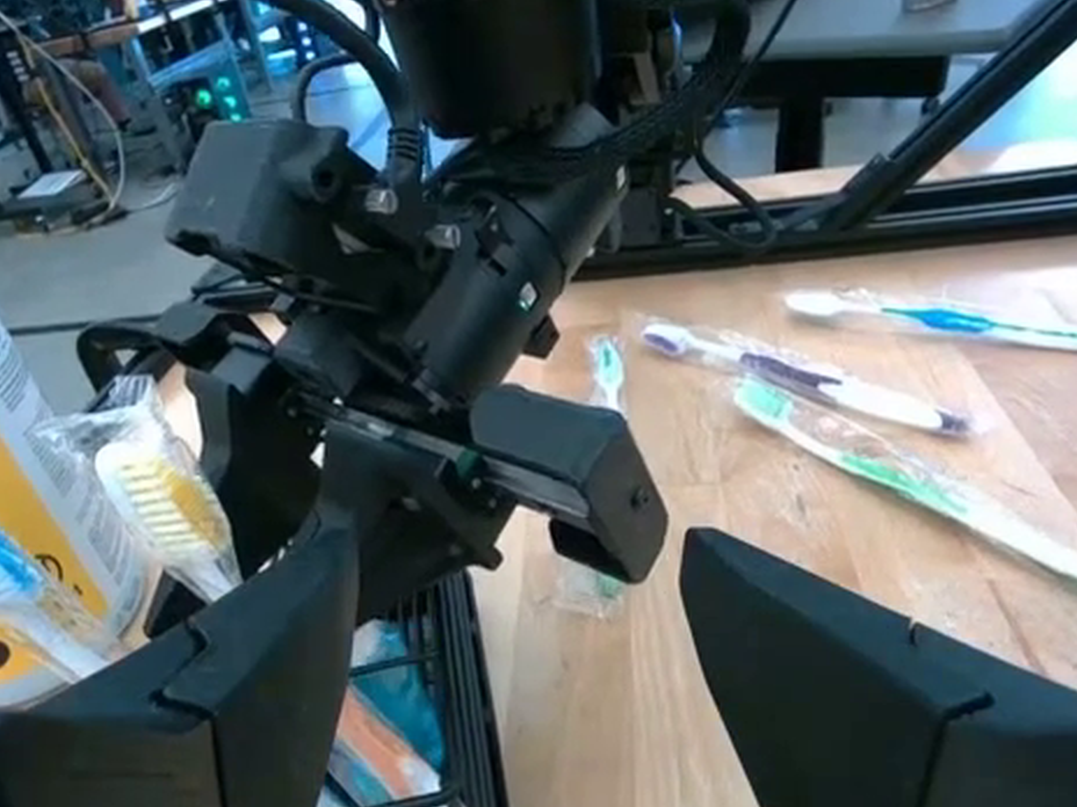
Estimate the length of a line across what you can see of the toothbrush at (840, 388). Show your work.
Actual span ≈ 18.7 cm
Endpoints: (643, 328), (972, 428)
Span in pixels = sqrt((972 - 643)^2 + (428 - 328)^2) = 344 px
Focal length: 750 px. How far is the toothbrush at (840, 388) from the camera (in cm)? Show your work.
Distance = focal length * actual span / span in pixels = 750 * 18.7 / 344 = 40.8 cm
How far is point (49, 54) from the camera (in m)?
3.757
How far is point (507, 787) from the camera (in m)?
0.266
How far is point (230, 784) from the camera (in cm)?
6.3
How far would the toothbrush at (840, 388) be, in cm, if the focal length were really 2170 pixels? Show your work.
Distance = focal length * actual span / span in pixels = 2170 * 18.7 / 344 = 118.0 cm
